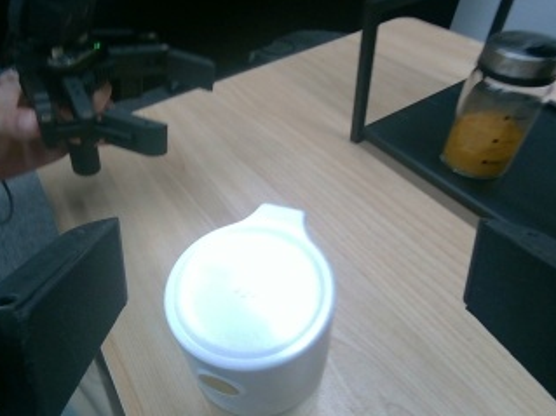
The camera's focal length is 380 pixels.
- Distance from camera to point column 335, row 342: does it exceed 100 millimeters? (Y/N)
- Y
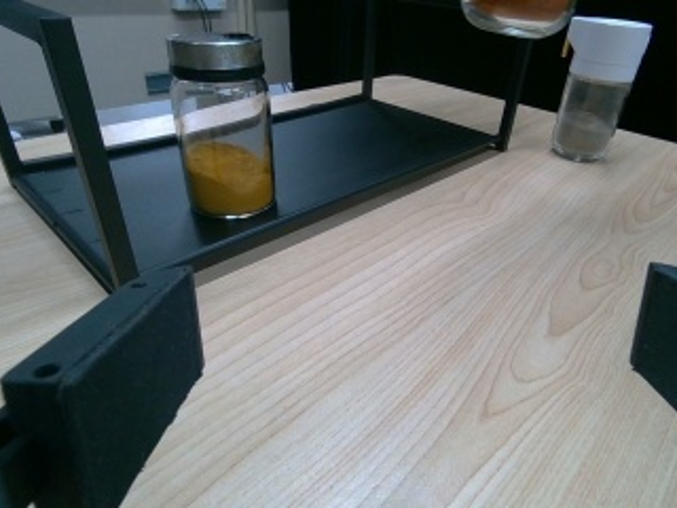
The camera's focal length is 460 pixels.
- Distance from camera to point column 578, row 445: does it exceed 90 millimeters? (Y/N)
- Y
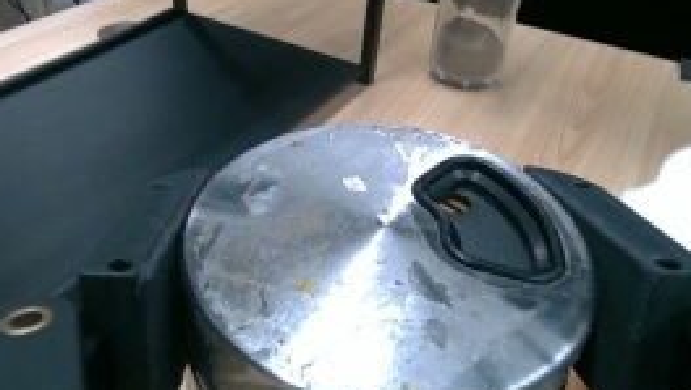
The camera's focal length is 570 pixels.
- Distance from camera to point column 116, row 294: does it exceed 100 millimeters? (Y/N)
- N
